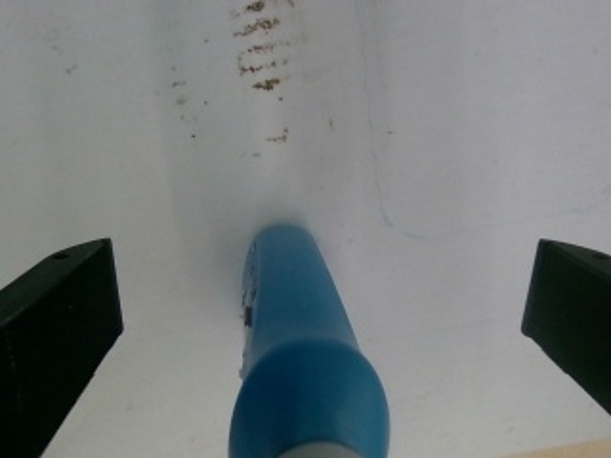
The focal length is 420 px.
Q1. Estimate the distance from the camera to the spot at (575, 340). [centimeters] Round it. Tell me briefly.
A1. Approximately 9 cm.

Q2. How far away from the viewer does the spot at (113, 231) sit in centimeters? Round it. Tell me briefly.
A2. Roughly 27 cm.

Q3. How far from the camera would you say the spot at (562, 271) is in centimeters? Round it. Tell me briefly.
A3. Roughly 9 cm.

